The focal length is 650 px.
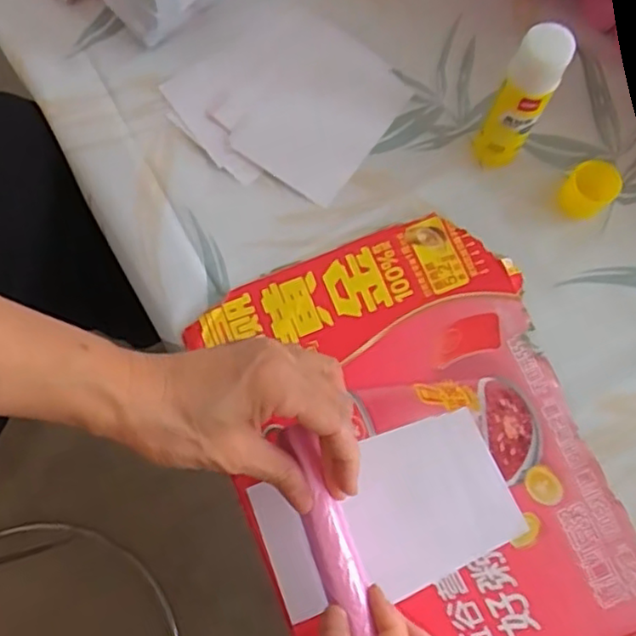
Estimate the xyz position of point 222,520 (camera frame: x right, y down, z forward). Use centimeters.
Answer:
(-11.9, 25.1, 80.8)

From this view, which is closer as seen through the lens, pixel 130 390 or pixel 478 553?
pixel 130 390

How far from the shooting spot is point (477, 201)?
1.411ft

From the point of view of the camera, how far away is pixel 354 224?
1.399ft

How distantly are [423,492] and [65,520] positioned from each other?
585 millimetres

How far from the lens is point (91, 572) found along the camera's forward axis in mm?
814

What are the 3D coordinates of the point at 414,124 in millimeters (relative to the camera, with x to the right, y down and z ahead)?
(66, -131, 443)

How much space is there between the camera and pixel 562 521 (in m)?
0.376

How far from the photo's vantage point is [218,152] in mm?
435

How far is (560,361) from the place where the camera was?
15.78 inches

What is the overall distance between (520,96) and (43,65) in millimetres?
318

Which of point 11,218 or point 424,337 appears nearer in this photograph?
point 424,337

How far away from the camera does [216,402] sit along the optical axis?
0.299 metres

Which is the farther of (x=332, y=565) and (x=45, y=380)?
(x=332, y=565)

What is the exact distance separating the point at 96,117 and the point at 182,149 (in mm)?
65

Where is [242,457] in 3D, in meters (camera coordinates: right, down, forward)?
(-0.036, 0.067, 0.314)

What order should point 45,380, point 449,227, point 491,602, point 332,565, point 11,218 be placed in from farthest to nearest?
point 11,218 → point 449,227 → point 491,602 → point 332,565 → point 45,380

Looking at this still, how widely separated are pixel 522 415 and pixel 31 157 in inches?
14.46

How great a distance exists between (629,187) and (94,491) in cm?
67.2

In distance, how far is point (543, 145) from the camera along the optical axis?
43.4 centimetres

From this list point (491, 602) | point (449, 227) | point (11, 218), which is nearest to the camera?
point (491, 602)

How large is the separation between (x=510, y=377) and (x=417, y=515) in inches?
3.93

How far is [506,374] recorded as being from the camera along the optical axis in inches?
15.56
